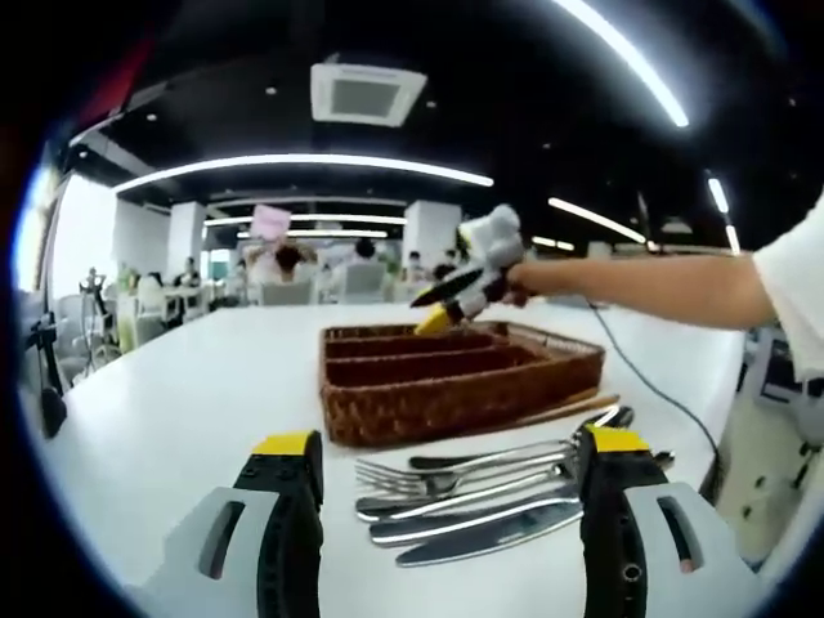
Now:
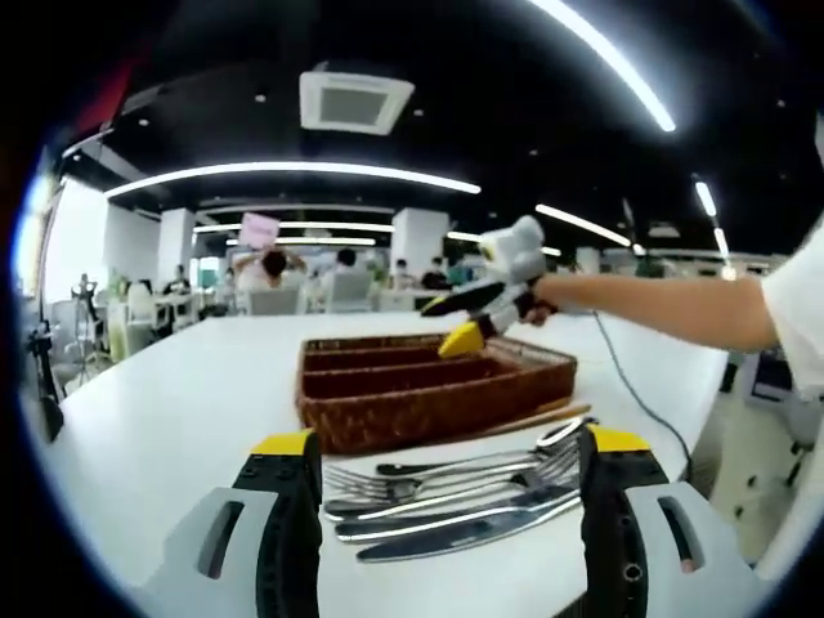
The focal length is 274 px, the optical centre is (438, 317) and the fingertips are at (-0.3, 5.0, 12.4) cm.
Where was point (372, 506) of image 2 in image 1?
[407, 503]
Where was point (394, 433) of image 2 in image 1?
[426, 423]
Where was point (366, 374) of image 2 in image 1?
[393, 361]
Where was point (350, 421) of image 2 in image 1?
[381, 411]
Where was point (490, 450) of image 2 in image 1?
[527, 440]
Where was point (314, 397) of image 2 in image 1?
[341, 385]
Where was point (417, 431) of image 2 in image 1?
[449, 422]
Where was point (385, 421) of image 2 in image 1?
[416, 411]
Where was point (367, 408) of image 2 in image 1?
[400, 397]
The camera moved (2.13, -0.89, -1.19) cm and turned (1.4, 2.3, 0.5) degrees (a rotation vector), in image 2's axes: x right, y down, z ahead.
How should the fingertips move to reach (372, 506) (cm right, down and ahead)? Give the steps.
Same point in image 1: (407, 503)
Lens distortion: too large to triangulate
Estimated depth ≈ 14.7 cm
Right of the camera ≈ -4.4 cm
Down from the camera ≈ 12.6 cm
Offset = (right, down, depth) - fingertips = (-4.4, 12.6, 14.7) - (-0.3, 5.0, 12.4) = (-4.1, 7.6, 2.3) cm
Between the fingers? no
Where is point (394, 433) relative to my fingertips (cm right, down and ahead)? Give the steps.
Same point in image 1: (426, 423)
Lens distortion: too large to triangulate
Estimated depth ≈ 22.7 cm
Right of the camera ≈ -3.9 cm
Down from the camera ≈ 10.3 cm
Offset = (right, down, depth) - fingertips = (-3.9, 10.3, 22.7) - (-0.3, 5.0, 12.4) = (-3.6, 5.3, 10.3) cm
Between the fingers? no
